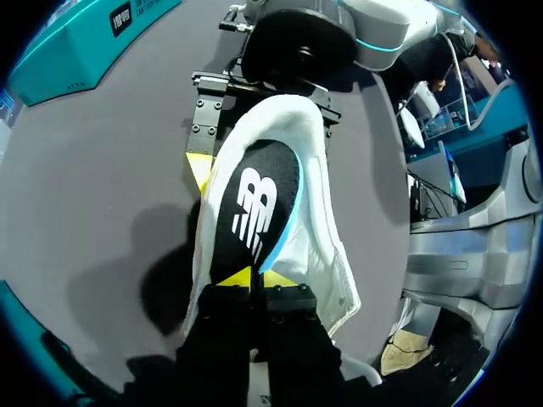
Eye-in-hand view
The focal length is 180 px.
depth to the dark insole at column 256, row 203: 108 millimetres
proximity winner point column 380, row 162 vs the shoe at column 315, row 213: The shoe at column 315, row 213
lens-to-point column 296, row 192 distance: 108 millimetres
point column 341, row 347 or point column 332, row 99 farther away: Point column 341, row 347
